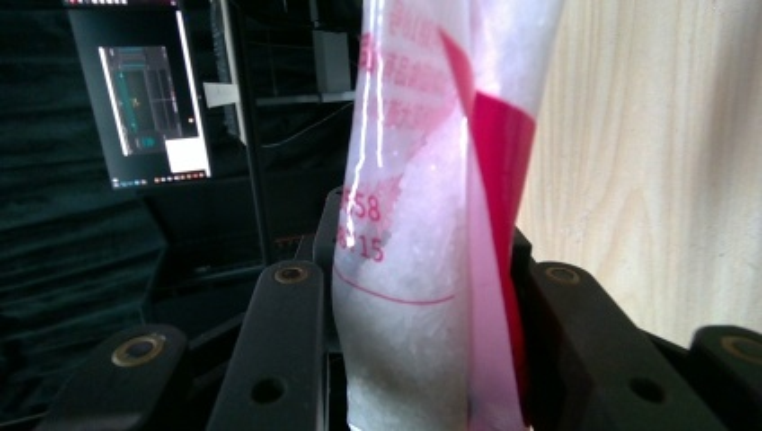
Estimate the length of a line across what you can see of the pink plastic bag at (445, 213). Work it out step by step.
Actual span ~ 3.1 cm
Edges: (344, 205), (515, 220)
Apparent span = sqrt((515 - 344)**2 + (220 - 205)**2) = 172 px
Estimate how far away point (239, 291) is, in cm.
170.6
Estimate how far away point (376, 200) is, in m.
0.070
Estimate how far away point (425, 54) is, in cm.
6.4
